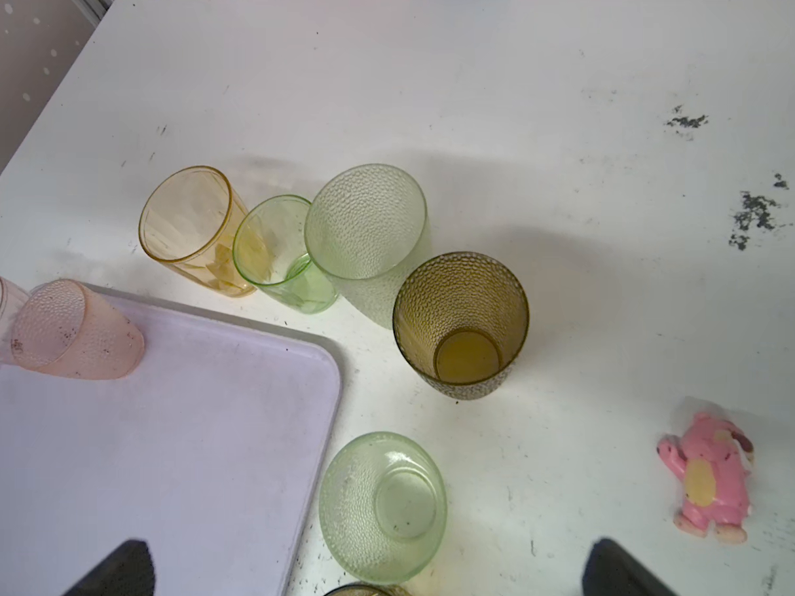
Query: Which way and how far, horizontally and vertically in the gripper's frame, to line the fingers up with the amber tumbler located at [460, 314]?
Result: 71 millimeters to the right / 64 millimeters down
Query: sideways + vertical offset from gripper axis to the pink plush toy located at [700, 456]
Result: 197 millimeters to the right / 102 millimeters down
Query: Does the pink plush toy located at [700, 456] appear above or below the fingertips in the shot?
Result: above
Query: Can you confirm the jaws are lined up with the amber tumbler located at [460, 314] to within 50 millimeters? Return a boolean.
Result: false
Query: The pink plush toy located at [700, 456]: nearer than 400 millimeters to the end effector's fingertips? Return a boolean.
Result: true
